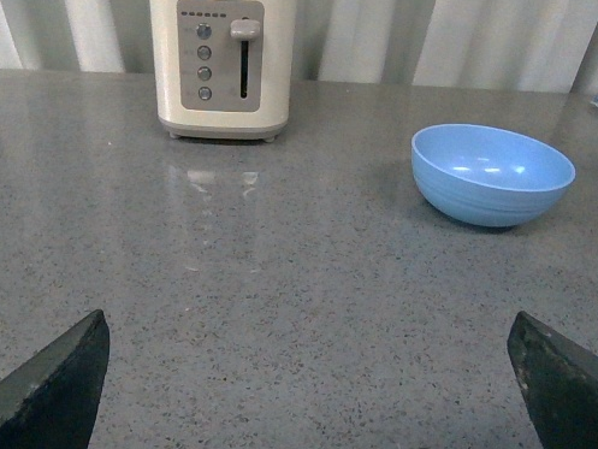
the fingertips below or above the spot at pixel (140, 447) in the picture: above
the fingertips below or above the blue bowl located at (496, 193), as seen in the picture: below
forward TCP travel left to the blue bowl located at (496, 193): 25.2 centimeters
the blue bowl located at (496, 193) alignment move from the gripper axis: right: 17.3 centimeters, down: 9.1 centimeters
